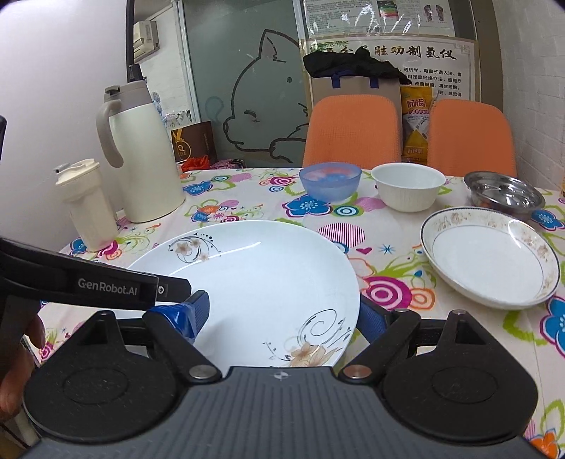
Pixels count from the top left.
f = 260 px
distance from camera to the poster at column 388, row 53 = 103.1 centimeters
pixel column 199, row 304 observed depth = 12.8 centimeters
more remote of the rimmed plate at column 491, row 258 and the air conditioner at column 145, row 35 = the air conditioner
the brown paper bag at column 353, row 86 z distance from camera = 104.1 centimeters
